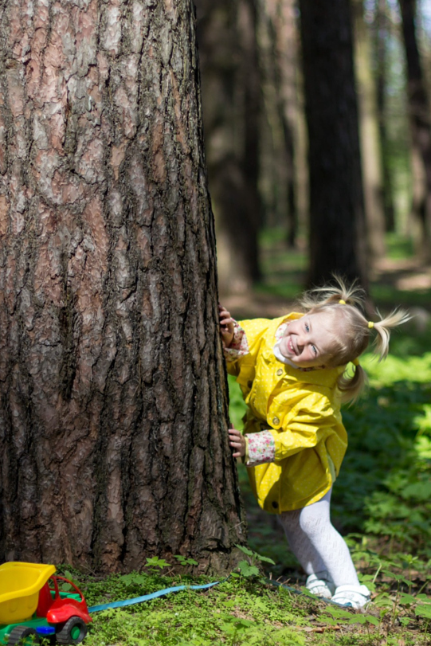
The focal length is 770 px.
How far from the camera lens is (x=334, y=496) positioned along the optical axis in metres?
5.03

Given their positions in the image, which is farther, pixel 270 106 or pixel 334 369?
pixel 270 106

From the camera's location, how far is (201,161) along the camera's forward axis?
3.15 meters

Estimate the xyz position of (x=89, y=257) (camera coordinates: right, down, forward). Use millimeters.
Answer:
(-466, -241, 2860)

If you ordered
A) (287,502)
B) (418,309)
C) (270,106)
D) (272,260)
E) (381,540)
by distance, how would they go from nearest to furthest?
(287,502)
(381,540)
(418,309)
(272,260)
(270,106)

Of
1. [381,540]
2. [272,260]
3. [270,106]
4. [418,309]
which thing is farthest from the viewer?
[270,106]

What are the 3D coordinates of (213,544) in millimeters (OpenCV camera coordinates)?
(-10, 900, 3106)

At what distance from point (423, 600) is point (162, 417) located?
1.34 meters

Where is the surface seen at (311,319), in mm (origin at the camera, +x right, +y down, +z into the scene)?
(436, -14, 3519)

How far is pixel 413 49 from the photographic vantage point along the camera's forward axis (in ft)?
65.8

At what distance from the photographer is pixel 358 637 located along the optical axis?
287 cm

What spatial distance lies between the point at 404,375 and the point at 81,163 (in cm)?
596

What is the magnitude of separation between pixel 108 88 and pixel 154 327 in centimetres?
89

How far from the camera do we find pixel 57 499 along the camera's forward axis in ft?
9.58

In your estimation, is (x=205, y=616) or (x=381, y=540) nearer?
(x=205, y=616)

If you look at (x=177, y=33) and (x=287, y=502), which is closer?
(x=177, y=33)

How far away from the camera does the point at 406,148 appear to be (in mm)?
43504

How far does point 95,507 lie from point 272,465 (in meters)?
0.96

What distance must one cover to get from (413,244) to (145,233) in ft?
87.0

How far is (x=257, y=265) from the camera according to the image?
1490 cm

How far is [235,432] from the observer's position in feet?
10.8

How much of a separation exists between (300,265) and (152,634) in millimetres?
18615

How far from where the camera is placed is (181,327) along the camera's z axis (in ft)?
9.88
